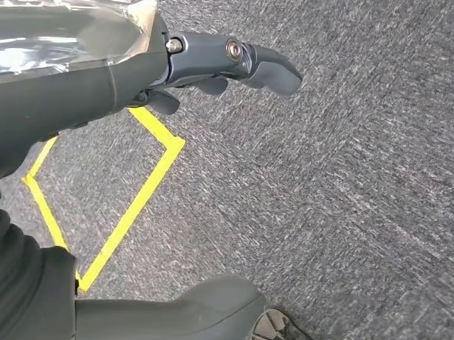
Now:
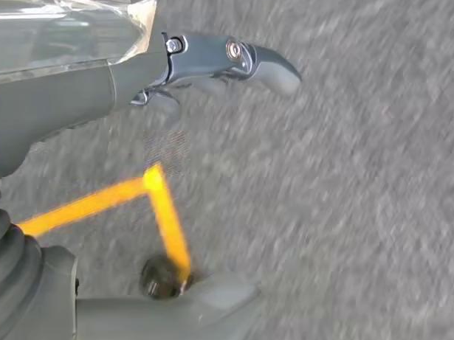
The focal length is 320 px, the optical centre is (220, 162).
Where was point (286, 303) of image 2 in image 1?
out of view
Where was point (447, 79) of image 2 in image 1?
out of view
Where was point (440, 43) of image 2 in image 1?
out of view
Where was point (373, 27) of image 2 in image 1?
out of view
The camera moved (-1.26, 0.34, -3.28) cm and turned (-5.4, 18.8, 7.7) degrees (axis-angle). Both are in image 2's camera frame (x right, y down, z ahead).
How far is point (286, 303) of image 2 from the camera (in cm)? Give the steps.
Match in image 1: out of view, so can't triangulate
Estimated depth ≈ 18.3 cm
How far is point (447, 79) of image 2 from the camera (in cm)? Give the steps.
Match in image 1: out of view, so can't triangulate
Estimated depth ≈ 16.4 cm
